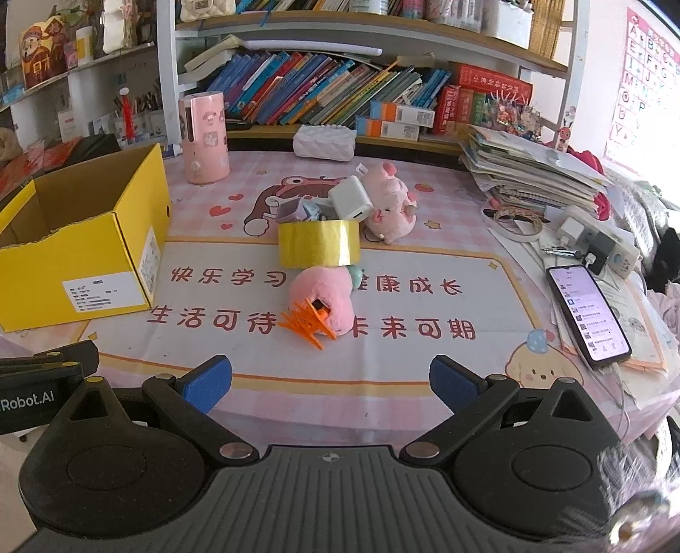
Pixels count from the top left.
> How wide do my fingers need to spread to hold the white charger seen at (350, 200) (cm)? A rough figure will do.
Around 4 centimeters.
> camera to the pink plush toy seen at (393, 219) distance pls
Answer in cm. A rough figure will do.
Around 37 centimeters.
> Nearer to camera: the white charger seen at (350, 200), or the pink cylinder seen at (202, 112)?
The white charger.
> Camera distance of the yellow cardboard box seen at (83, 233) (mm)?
Around 218 millimeters.
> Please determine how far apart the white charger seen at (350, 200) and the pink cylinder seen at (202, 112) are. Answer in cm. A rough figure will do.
Around 31 centimeters.
